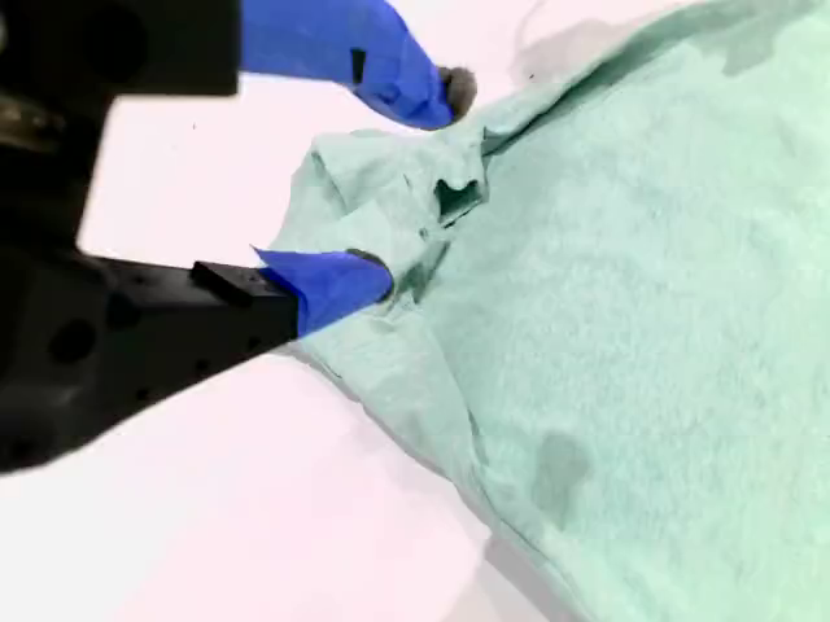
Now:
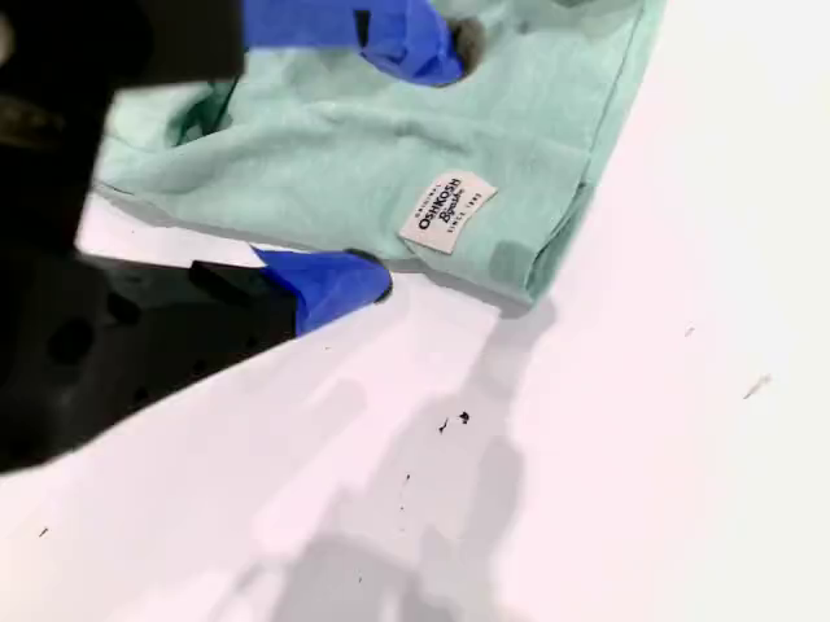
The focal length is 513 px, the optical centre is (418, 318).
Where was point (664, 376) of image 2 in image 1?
out of view
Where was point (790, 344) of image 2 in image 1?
out of view
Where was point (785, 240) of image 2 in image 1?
out of view
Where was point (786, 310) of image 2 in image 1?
out of view
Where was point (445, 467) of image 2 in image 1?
out of view
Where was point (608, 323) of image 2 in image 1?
out of view
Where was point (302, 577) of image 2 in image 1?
out of view
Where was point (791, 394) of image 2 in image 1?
out of view
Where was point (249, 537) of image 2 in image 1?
out of view
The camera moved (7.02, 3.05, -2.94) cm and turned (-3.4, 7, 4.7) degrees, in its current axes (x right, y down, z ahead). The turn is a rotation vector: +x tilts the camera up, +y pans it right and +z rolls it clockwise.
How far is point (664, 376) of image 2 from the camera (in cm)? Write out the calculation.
Same point in image 1: out of view, so can't triangulate
Depth ≈ 11.6 cm
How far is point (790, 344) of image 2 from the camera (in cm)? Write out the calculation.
Same point in image 1: out of view, so can't triangulate
Depth ≈ 10.7 cm
